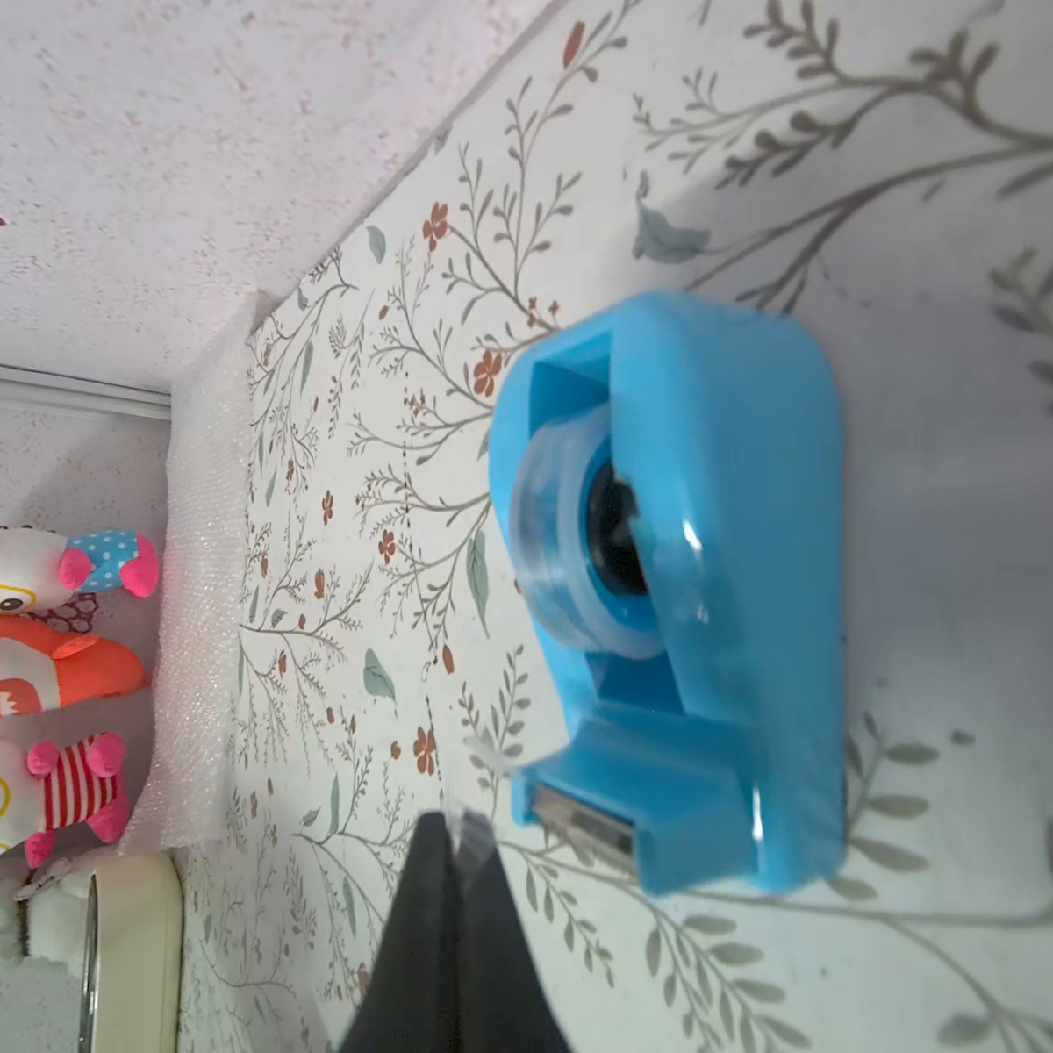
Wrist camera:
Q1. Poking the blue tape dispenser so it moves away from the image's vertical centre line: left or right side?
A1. left

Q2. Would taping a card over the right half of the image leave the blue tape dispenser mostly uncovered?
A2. no

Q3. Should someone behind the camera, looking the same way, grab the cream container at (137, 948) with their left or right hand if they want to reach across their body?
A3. right

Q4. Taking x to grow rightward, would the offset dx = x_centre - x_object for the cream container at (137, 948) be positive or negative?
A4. positive

